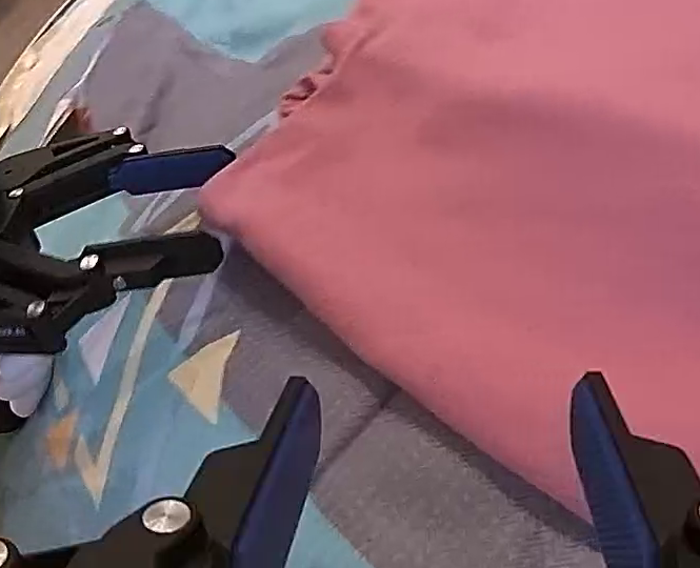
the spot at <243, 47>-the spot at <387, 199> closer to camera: the spot at <387, 199>
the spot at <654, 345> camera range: 6.0in
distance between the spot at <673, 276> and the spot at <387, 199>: 4.0in
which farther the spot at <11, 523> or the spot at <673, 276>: the spot at <11, 523>
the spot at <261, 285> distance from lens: 9.7in
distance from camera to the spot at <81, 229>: 15.8in
